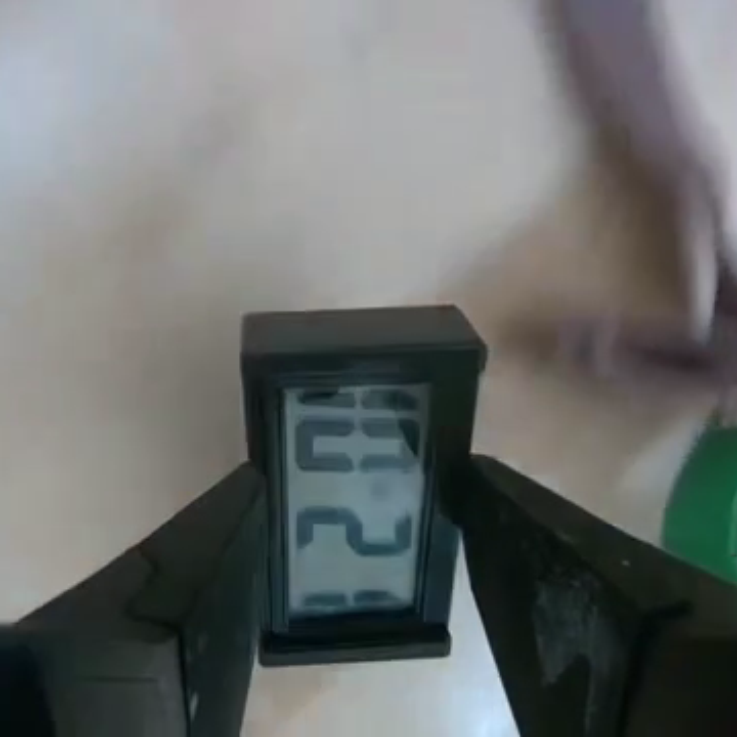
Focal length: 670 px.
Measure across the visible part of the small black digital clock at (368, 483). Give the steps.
Actual size ≈ 5.7 cm
Edges: (361, 309), (375, 657)
Apparent size = √((375 − 361)² + (657 − 309)²) = 348 px
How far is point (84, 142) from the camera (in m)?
0.112
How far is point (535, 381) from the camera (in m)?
0.144
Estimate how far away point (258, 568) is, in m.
0.091
